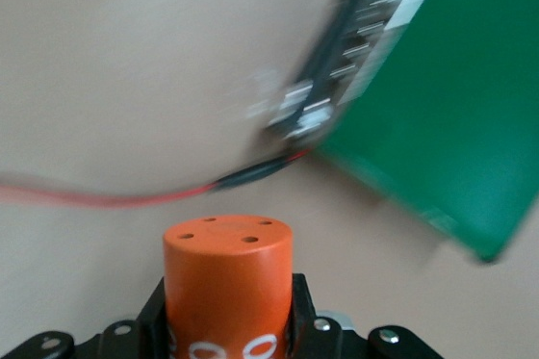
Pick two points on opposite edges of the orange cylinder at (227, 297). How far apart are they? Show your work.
Real span ~ 4.1 cm
Endpoints: (166, 297), (291, 297)
Apparent span = 291 - 166 = 125 px
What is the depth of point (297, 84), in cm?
21.2
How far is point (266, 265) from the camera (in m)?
0.11
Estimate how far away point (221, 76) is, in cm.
25.8
